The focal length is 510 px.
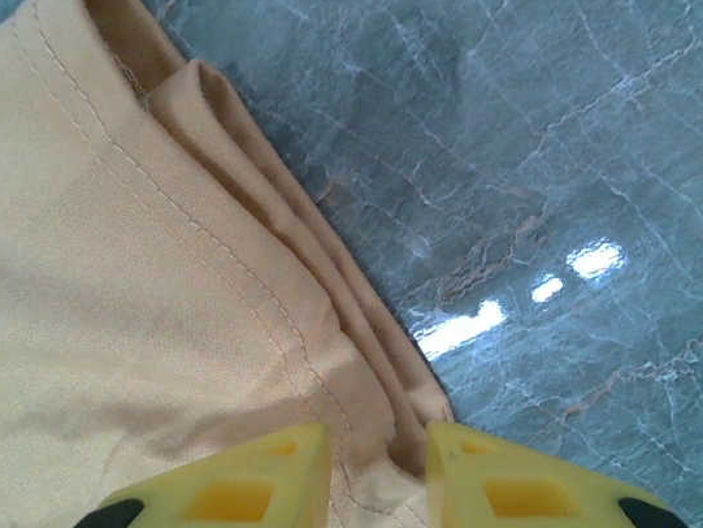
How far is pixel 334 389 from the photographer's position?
119 mm

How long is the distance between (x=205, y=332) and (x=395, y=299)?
4.5cm

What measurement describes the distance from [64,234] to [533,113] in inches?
4.13

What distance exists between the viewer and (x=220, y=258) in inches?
4.33

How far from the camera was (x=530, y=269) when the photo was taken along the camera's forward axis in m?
0.116

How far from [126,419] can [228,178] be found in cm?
7.0

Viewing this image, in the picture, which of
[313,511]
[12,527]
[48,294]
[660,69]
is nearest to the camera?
[313,511]

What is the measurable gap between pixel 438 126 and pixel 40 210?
0.088 meters

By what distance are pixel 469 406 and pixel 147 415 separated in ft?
0.268

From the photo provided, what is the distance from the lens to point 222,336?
118 millimetres

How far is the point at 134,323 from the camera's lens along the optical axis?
121mm

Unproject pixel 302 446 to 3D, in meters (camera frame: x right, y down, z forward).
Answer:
(-0.008, 0.028, 0.080)

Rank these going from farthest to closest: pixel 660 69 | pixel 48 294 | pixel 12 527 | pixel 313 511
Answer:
pixel 12 527 → pixel 48 294 → pixel 660 69 → pixel 313 511

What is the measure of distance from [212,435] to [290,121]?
0.079 meters

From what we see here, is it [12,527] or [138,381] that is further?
[12,527]

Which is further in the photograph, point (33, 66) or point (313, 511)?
point (33, 66)

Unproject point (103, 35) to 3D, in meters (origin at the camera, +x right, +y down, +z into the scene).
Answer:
(-0.049, -0.045, 0.101)

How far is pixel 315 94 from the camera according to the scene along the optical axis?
10.6 centimetres

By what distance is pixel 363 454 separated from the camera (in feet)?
0.406

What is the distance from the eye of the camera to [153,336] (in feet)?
0.398

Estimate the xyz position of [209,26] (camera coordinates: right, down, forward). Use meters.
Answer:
(-0.029, -0.048, 0.103)

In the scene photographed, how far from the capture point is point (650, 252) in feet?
0.370

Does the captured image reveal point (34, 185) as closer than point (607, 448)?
Yes
